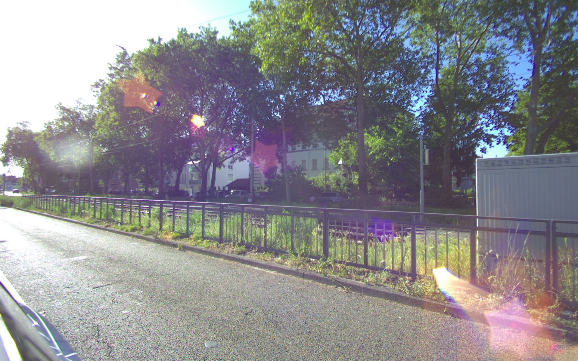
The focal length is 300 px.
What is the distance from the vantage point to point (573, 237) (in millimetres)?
3213

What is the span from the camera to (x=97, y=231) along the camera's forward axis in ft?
33.2

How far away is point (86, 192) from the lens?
6928 cm

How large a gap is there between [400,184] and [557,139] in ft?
51.1

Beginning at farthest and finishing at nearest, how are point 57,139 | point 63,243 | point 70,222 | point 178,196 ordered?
point 57,139, point 178,196, point 70,222, point 63,243

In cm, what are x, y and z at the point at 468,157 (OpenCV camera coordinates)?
(2639, -306, 4302)

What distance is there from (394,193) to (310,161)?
15878 mm

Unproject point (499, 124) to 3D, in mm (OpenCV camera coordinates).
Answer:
(14758, -3700, 20598)

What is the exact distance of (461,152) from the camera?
45.2m

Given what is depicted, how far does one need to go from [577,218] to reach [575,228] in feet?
0.52

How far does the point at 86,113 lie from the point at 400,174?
61414mm

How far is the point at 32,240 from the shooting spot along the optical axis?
861 centimetres

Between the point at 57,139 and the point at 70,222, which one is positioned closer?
the point at 70,222

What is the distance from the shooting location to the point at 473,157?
42519 mm

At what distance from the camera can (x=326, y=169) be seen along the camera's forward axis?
4811 centimetres

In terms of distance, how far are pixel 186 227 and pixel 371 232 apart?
6.33 m

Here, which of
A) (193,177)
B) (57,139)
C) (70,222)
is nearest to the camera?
(70,222)

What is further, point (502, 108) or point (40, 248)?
point (502, 108)

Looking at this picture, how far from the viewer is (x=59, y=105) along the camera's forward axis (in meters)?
55.1

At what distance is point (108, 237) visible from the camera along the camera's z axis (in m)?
8.82

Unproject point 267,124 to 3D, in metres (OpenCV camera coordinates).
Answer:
(-1.94, -6.22, 34.87)

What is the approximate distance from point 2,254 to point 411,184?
38.0 metres

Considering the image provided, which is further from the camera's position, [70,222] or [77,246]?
[70,222]
